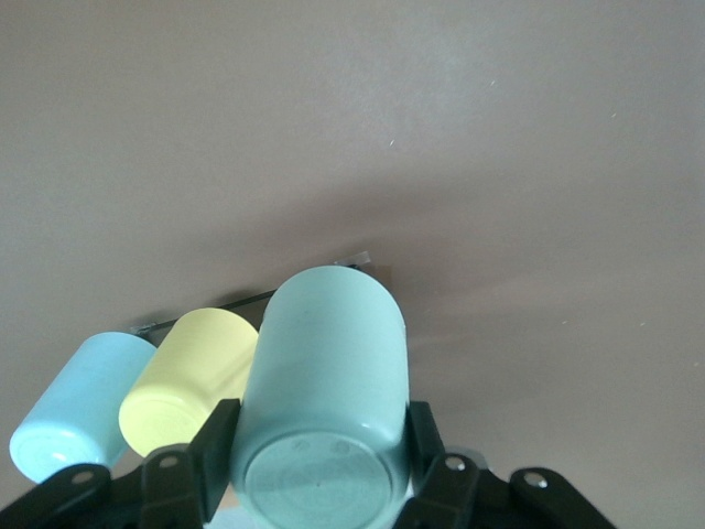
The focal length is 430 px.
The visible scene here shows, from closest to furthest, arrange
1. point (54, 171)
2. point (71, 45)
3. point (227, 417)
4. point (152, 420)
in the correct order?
1. point (227, 417)
2. point (152, 420)
3. point (71, 45)
4. point (54, 171)

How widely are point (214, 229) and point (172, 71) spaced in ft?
0.426

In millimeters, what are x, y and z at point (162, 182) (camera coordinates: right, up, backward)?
(-164, 71, -360)

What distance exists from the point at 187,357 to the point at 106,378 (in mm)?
72

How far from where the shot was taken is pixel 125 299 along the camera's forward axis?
391 mm

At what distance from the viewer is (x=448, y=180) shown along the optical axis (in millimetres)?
348

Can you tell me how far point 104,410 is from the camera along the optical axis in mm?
265

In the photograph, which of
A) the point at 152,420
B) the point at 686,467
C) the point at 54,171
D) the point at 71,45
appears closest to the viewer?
the point at 152,420

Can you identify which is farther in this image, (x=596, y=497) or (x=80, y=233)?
(x=596, y=497)

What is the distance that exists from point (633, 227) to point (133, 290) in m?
0.440

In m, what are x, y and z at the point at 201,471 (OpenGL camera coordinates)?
(-0.043, -0.057, -0.118)

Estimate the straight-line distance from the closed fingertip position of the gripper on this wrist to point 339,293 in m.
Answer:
0.050

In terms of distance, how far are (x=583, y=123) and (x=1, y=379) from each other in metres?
0.584

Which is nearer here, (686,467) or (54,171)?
(54,171)

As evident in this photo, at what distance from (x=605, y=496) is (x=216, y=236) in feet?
1.496

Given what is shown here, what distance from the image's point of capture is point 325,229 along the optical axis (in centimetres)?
36.4

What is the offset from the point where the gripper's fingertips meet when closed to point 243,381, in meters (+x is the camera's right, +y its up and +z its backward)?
(-0.058, -0.012, -0.100)

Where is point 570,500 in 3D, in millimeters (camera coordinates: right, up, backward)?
(49, -54, -97)

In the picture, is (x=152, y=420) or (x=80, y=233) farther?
(x=80, y=233)

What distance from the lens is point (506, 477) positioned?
0.424 meters

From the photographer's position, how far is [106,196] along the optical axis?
0.366 meters

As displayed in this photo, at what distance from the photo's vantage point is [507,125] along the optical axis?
0.335m

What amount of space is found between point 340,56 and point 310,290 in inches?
8.98

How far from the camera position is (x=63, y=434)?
25.2 cm

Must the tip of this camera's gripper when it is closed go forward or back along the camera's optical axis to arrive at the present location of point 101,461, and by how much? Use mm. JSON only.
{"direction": "forward", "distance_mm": 92}

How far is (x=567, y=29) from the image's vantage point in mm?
314

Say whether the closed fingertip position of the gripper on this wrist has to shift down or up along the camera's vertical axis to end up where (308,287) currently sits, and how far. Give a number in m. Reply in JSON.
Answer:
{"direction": "up", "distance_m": 0.051}
